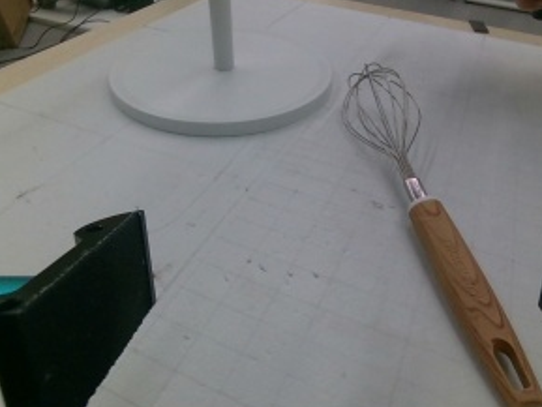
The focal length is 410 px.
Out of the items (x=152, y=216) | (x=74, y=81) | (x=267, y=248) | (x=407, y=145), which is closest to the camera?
(x=267, y=248)

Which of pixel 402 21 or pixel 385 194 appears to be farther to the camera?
pixel 402 21

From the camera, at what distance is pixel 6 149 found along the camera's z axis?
12.51 inches

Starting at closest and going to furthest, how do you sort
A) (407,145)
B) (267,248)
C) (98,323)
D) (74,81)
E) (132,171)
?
1. (98,323)
2. (267,248)
3. (132,171)
4. (407,145)
5. (74,81)

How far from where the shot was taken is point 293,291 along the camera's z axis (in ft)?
0.723

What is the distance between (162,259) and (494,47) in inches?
19.35

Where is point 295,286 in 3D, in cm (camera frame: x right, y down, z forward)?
(1.4, 4.5, 22.3)

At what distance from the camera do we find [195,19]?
537 millimetres

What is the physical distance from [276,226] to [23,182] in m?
0.175

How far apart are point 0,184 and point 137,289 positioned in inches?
9.83

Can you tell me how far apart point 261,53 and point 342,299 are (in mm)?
299

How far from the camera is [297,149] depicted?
321mm

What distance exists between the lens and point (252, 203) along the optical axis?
27.4 cm

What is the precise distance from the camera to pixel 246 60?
0.414 m

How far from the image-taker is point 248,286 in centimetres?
22.3

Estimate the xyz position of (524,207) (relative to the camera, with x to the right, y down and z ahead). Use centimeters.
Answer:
(17.8, 0.3, 27.1)

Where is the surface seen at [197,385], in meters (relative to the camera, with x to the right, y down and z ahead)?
(-0.032, 0.081, 0.183)

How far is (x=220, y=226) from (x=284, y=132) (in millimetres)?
118

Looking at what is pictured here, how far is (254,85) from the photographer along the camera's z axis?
14.82 inches

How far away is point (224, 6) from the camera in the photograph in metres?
0.356

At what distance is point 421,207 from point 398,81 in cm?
21.6

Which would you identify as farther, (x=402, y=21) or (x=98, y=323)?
(x=402, y=21)

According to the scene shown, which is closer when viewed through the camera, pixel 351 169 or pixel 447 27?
pixel 351 169
